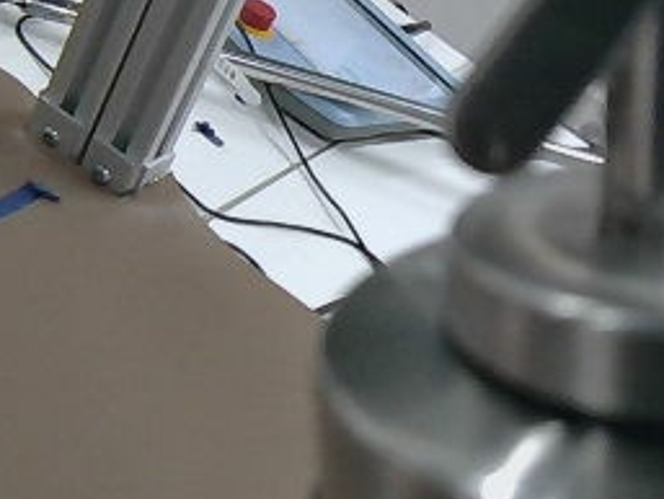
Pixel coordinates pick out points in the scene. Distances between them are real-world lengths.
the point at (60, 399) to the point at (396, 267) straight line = 31.0 centimeters
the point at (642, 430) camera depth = 17.3 centimeters
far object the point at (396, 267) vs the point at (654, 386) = The point at (396, 267)
